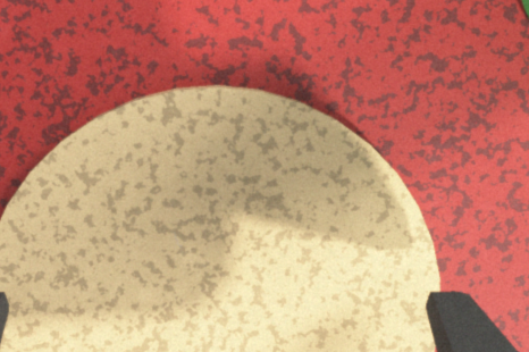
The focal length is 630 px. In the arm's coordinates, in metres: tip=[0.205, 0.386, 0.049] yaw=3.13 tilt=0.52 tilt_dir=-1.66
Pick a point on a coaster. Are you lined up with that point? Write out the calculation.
Coaster: at (212, 254)
Spot straight below the gripper: (216, 278)
Offset right in the picture ≈ 0.000 m
Offset up in the picture ≈ 0.005 m
Picture right, in the arm's axes = (cos(yaw), sin(yaw)) = (cos(3.13), sin(3.13)) = (-1.000, 0.012)
Picture up, in the arm's axes = (-sin(yaw), cos(yaw)) = (-0.012, -1.000)
Move = offset right × picture right + offset up × picture up = 0.000 × (-1.000, 0.012) + 0.005 × (-0.012, -1.000) = (0.000, -0.005) m
Goal = tip + move = (0.205, 0.386) + (0.000, -0.005) = (0.205, 0.381) m
Distance to move = √(0.000² + (-0.005)²) = 0.005 m
Lined up (within 0.02 m)? 0.005 < 0.02, so yes
